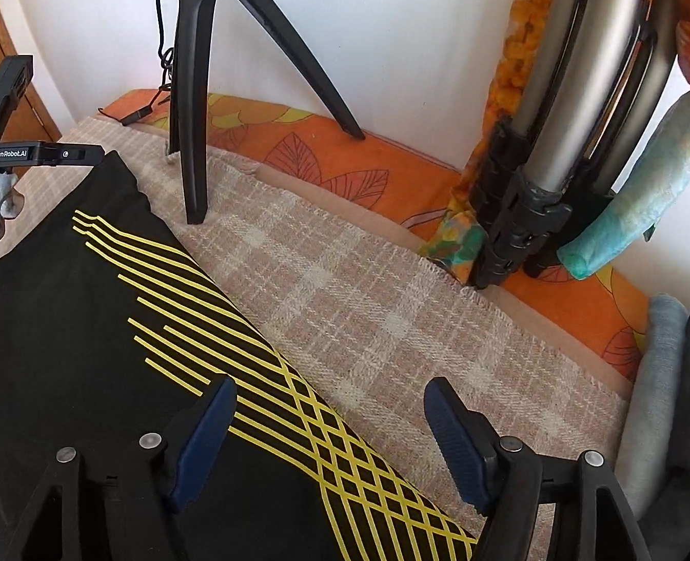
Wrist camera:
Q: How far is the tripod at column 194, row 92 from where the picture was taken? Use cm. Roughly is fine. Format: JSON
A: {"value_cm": 14}
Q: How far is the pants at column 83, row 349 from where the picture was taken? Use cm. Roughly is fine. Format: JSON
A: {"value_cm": 13}
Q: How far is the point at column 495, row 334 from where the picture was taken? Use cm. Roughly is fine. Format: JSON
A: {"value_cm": 14}
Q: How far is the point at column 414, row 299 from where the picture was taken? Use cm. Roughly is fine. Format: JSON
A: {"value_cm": 15}
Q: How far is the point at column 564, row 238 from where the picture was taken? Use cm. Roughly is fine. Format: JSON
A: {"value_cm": 12}
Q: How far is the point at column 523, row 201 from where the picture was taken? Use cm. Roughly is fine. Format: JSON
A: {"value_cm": 10}
